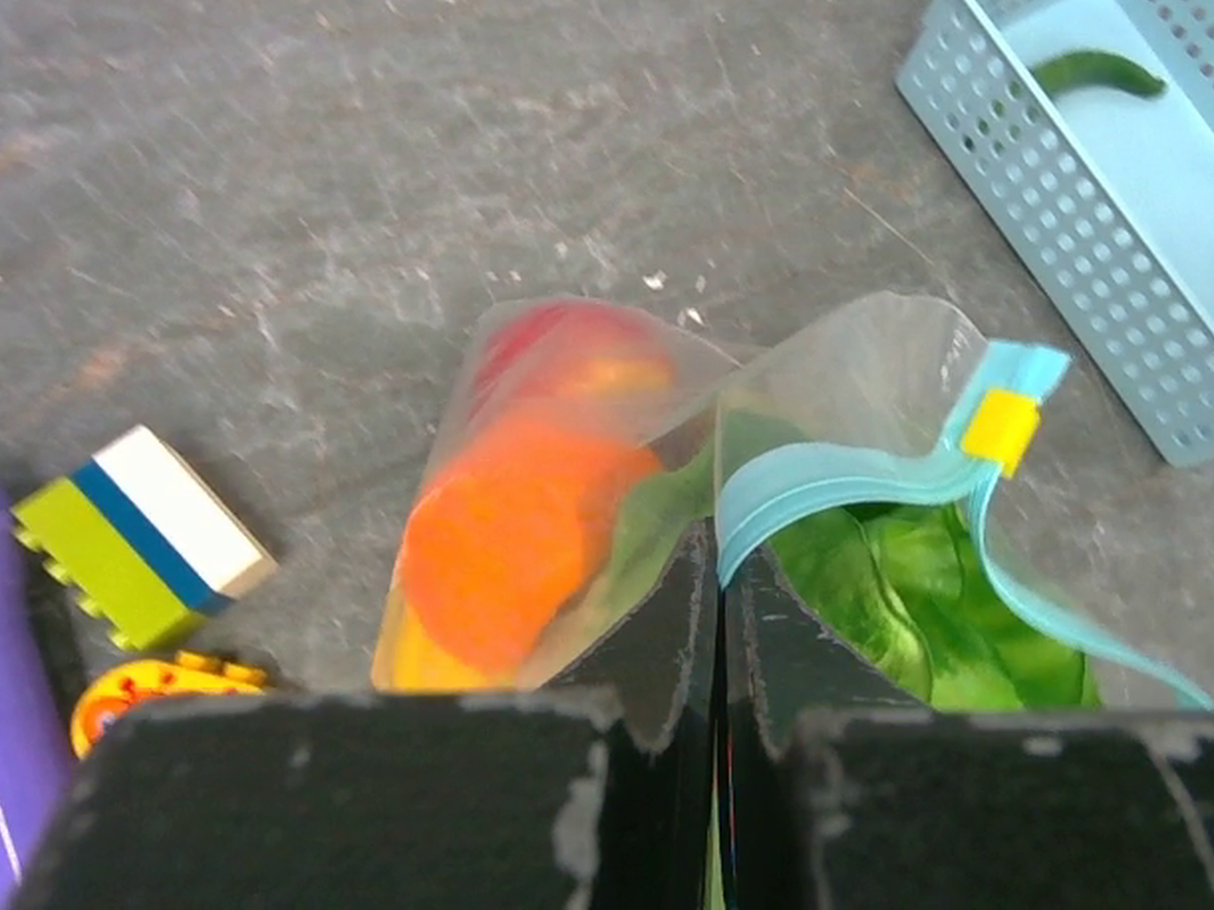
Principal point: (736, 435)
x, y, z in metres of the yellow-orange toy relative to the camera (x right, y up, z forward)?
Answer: (-0.195, -0.081, 0.290)
